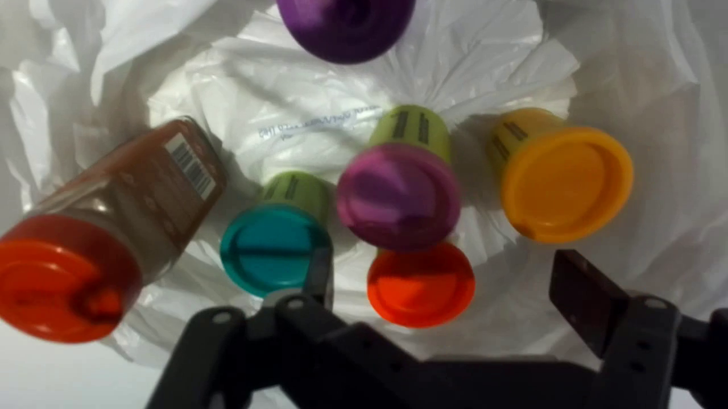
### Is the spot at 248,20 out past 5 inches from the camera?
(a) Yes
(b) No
a

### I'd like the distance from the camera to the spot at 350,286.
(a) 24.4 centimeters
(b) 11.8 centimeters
a

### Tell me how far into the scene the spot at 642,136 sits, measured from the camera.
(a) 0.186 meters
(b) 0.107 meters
a

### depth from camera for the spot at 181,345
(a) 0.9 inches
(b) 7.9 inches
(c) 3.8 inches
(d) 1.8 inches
c

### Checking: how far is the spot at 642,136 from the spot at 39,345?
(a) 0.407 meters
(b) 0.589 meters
a

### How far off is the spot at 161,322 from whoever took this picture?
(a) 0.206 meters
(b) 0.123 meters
a

